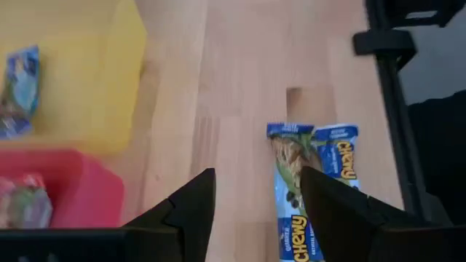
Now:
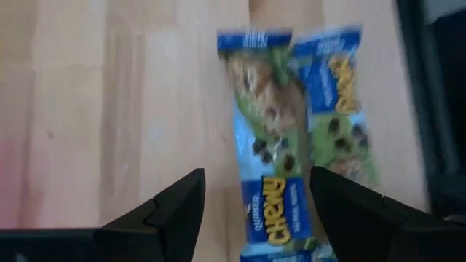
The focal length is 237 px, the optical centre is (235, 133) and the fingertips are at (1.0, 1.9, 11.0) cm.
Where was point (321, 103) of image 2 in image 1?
[331, 170]
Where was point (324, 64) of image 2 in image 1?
[334, 145]
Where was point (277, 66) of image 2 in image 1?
[303, 145]
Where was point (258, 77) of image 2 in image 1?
[291, 152]
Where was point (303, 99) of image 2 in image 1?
[320, 167]
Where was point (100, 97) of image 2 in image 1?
[190, 156]
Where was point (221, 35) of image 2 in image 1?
[269, 125]
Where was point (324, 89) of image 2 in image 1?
[333, 161]
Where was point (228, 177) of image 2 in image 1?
[269, 215]
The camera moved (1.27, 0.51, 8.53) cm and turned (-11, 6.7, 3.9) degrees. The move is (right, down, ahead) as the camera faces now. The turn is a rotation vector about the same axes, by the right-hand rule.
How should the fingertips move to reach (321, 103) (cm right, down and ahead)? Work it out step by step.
Same point in image 1: (331, 170)
Lens distortion: small
Without the rotation = (331, 170) rotated by (11, -6.7, -3.9) degrees = (300, 118)
Shift in x = 300 − 321 = -21 px
Pixels from centre = 300 − 235 = 65 px
Depth = (focal length × move right − pixels from centre × move ahead) ÷ shift = (237 × 1.27 − 65 × 8.53) ÷ (-21) = (300.99 − 554.45) ÷ (-21) = -253.46 ÷ (-21) = 12.1 cm
Right of the camera = (x − centre x) × depth ÷ focal length = (321 − 235) × 12.1 ÷ 237 = 4.4 cm
Down from the camera = (y − centre y) × depth ÷ focal length = (103 − 133) × 12.1 ÷ 237 = -1.5 cm
Offset = (right, down, depth) − fingertips = (4.4, -1.5, 12.1) − (1.0, 1.9, 11.0) = (3.4, -3.4, 1.1) cm
Between the fingers? no
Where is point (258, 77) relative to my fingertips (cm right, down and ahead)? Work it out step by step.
Same point in image 1: (291, 152)
Lens distortion: small
Without the rotation = (291, 152) rotated by (11, -6.7, -3.9) degrees = (262, 104)
Shift in y = 104 − 77 = 27 px
Pixels from centre = 104 − 133 = -29 px
Depth = (focal length × move down − pixels from centre × move ahead) ÷ shift = (237 × 0.51 − (-29) × 8.53) ÷ 27 = (120.87 − (-247.37)) ÷ 27 = 368.24 ÷ 27 = 13.6 cm
Right of the camera = (x − centre x) × depth ÷ focal length = (258 − 235) × 13.6 ÷ 237 = 1.3 cm
Down from the camera = (y − centre y) × depth ÷ focal length = (77 − 133) × 13.6 ÷ 237 = -3.2 cm
Offset = (right, down, depth) − fingertips = (1.3, -3.2, 13.6) − (1.0, 1.9, 11.0) = (0.3, -5.1, 2.6) cm
Between the fingers? no
